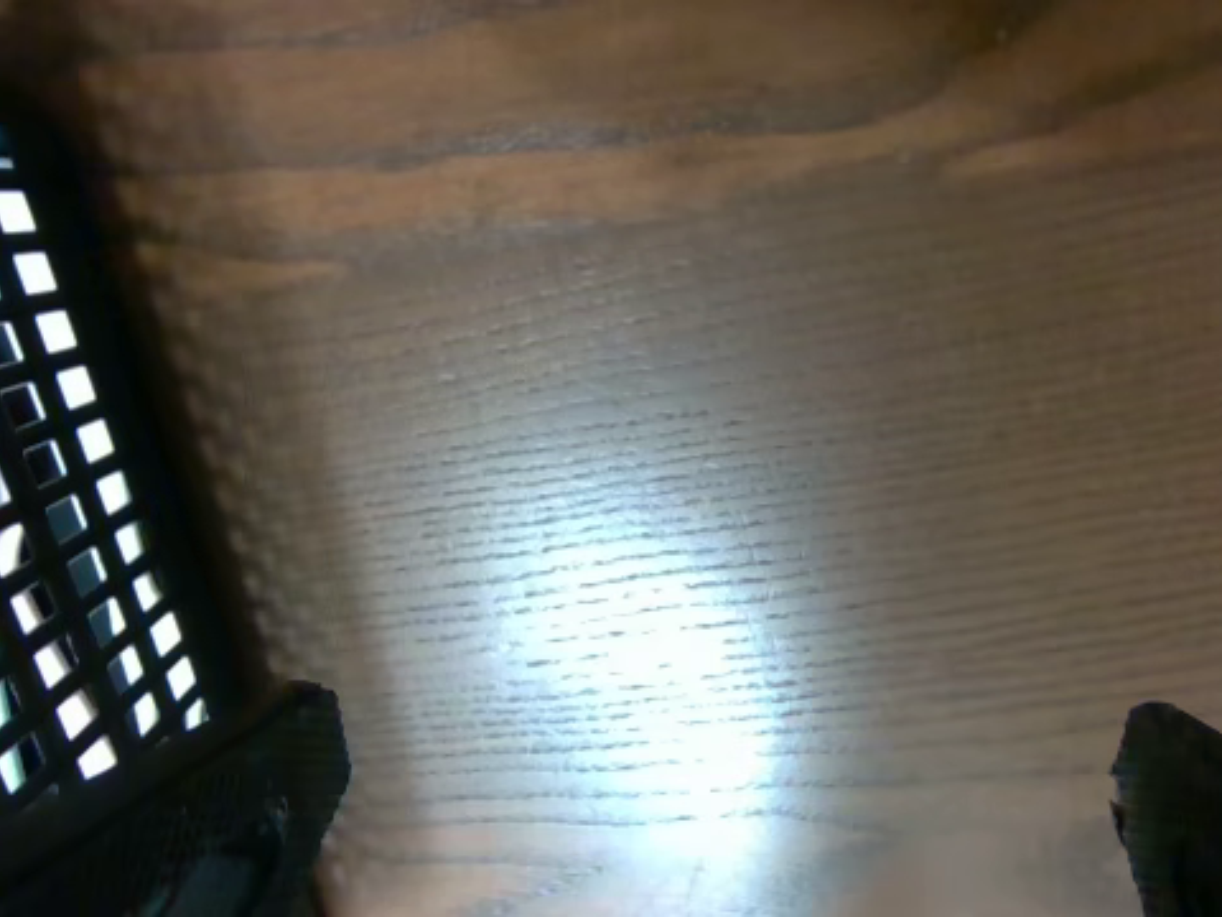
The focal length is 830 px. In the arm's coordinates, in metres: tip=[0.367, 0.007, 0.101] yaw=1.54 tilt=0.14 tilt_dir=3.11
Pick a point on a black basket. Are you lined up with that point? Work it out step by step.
Black basket: pixel (77, 640)
Spot straight below the gripper: (725, 463)
Error right in the image ≈ -0.137 m
Error up in the image ≈ -0.028 m
Image right, in the arm's axes = (cos(yaw), sin(yaw)) = (cos(1.54), sin(1.54)) = (0.031, 1.000)
Image up, in the arm's axes = (-sin(yaw), cos(yaw)) = (-1.000, 0.031)
Move = error right × image right + error up × image up = -0.137 × (0.031, 1.000) + (-0.028) × (-1.000, 0.031) = (0.024, -0.138) m
Target = tip + move = (0.367, 0.007) + (0.024, -0.138) = (0.391, -0.131) m
Length of the move = √(0.024² + (-0.138)²) = 0.140 m
Lined up (within 0.02 m)? 0.140 ≥ 0.02, so no
